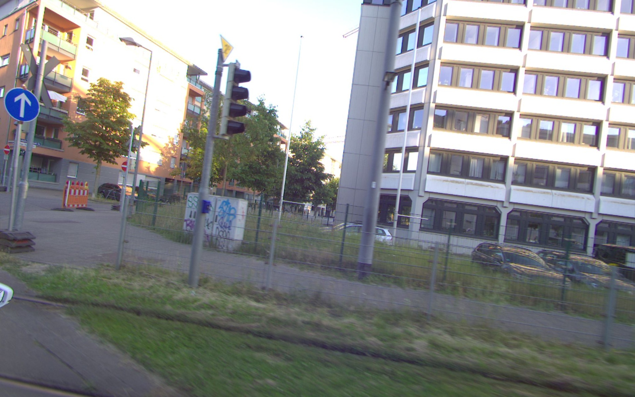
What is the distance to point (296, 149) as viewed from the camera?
2566 centimetres

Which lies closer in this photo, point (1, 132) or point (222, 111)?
point (222, 111)

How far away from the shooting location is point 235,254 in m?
8.85

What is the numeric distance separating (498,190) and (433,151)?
5.27m

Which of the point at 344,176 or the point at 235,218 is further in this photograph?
the point at 344,176

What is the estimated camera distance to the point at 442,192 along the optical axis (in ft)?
77.6

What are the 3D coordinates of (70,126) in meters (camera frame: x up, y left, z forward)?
(5.61, 17.98, 23.59)

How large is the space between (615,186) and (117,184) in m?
43.0

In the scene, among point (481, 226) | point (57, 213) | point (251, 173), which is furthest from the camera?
point (481, 226)

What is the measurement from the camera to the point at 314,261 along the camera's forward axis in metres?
8.63

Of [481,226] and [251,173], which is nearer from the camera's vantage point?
[251,173]

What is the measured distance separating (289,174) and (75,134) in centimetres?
1615

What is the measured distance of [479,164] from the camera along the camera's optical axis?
949 inches

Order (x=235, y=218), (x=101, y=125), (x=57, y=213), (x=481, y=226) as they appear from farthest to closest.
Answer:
(x=101, y=125), (x=481, y=226), (x=57, y=213), (x=235, y=218)

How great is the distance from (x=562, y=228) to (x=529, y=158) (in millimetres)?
5447

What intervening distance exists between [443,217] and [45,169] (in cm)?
3387

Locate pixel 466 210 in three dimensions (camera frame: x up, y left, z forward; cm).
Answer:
(-20, -1076, 2387)

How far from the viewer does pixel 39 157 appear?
29067 millimetres

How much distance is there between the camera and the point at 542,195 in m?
23.1

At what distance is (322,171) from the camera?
25552 mm

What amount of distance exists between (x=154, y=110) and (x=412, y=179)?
29.7m

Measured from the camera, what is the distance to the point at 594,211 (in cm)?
2278

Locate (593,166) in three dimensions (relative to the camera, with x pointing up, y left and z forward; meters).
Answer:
(2.77, -19.37, 23.06)
